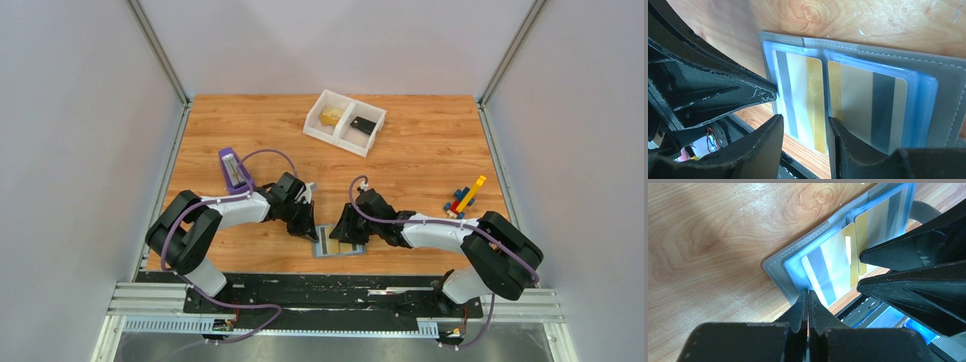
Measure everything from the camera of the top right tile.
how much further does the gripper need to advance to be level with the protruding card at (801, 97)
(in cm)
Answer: The protruding card at (801, 97) is 2.0cm ahead.
